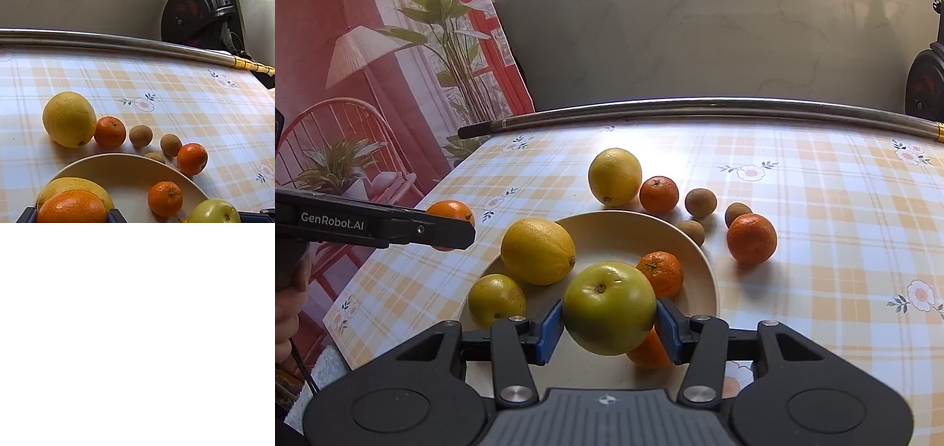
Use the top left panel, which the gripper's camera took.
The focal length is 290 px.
How far is the cream plate located at (115,165) from where the picture was taken? 11.5 inches
What depth would a depth sensor at the camera report for the long metal pole located at (37,35)? 17.6 inches
How much is the distance from the cream plate located at (115,165) to the exercise bike located at (205,11)? 47.6 inches
What's the depth of the exercise bike located at (205,11) in this frame? 51.9 inches
Distance of point (76,170) from the lens? 10.4 inches
The long metal pole located at (37,35) and point (208,90): distance? 12.5 inches
Depth estimate for point (5,70), please. 15.1 inches
